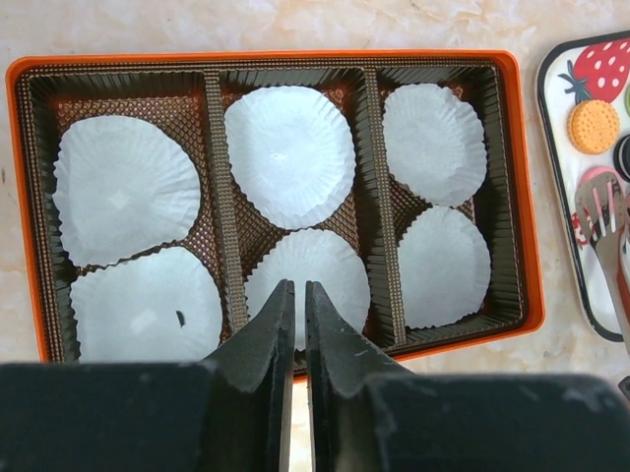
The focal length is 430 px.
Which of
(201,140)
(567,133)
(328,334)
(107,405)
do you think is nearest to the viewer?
(107,405)

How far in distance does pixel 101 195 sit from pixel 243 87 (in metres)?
0.12

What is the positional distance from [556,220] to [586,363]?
133 millimetres

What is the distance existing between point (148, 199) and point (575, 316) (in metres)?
0.37

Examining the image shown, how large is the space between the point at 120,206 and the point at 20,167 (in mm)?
66

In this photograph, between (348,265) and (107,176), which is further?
(348,265)

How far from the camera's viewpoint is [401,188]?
12.99 inches

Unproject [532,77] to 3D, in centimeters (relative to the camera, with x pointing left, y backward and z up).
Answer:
(-18.9, -37.5, 13.9)

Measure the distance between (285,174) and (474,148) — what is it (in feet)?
0.49

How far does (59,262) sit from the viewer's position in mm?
242

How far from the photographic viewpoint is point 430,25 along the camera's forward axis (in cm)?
34.8

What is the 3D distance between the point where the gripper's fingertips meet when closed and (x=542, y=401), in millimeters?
119

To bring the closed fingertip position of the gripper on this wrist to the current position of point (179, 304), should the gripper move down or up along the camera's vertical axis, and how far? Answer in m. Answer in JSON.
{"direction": "down", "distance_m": 0.027}

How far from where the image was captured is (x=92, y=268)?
0.27m

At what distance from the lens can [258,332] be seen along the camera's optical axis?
99mm

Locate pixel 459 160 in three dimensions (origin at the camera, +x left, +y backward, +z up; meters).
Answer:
(-0.114, -0.340, 0.060)

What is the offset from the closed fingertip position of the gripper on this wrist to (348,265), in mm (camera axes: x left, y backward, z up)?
(-30, -164, -3)

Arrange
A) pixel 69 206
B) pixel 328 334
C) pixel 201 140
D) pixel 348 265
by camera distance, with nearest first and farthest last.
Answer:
pixel 328 334 < pixel 69 206 < pixel 201 140 < pixel 348 265

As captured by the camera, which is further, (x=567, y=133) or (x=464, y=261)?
(x=567, y=133)

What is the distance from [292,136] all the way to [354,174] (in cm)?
5.3

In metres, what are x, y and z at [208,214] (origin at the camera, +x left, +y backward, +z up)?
(0.074, -0.290, 0.015)

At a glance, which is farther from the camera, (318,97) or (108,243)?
(318,97)

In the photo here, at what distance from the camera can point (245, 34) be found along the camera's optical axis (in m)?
0.31

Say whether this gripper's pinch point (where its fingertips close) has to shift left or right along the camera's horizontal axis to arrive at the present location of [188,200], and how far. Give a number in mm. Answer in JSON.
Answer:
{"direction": "left", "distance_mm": 81}

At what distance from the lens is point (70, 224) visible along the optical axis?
0.26 meters

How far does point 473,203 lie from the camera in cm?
34.6

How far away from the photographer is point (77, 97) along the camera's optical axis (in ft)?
0.86
